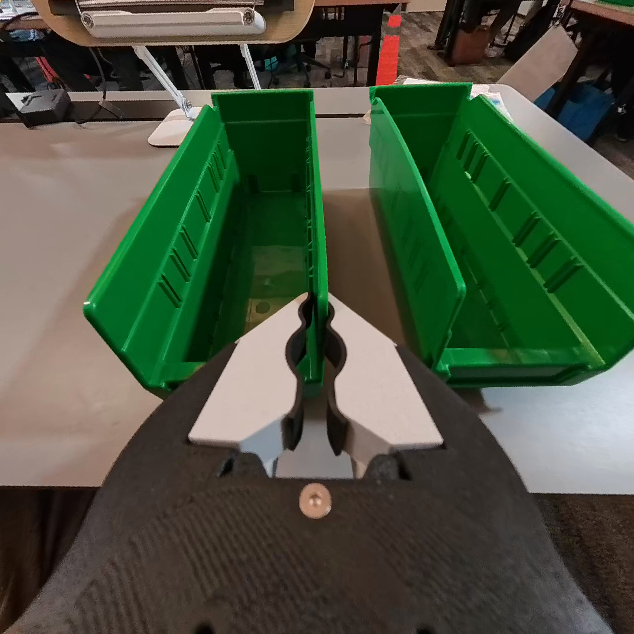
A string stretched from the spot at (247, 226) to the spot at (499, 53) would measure 513 cm.
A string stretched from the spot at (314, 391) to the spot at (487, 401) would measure 13 cm.
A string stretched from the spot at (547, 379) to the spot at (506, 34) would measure 576 cm.
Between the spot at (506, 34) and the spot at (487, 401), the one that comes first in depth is the spot at (487, 401).
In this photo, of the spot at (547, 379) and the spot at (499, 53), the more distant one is the spot at (499, 53).
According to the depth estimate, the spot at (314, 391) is 16 cm from the camera.
